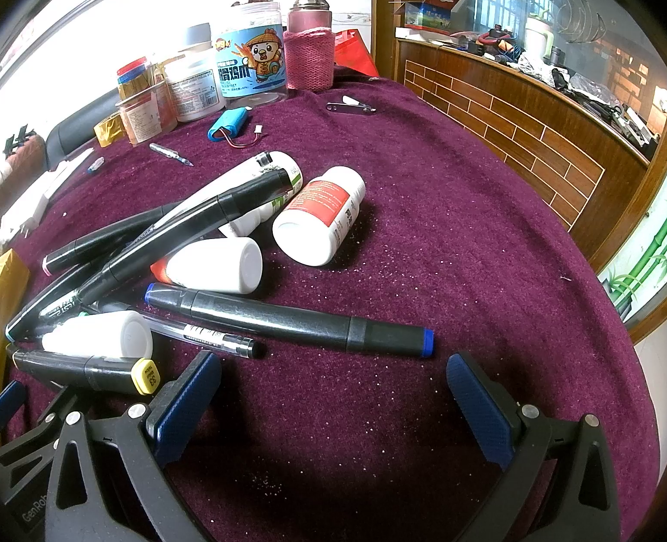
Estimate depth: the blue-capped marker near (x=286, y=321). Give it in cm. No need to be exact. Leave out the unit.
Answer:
12
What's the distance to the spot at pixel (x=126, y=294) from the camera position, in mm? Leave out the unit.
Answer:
144
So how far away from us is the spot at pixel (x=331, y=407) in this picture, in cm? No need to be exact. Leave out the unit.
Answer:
11
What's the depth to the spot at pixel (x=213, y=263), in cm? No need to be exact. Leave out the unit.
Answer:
13
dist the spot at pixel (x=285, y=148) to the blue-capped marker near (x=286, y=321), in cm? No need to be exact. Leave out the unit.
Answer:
19
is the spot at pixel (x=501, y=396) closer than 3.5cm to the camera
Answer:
Nope
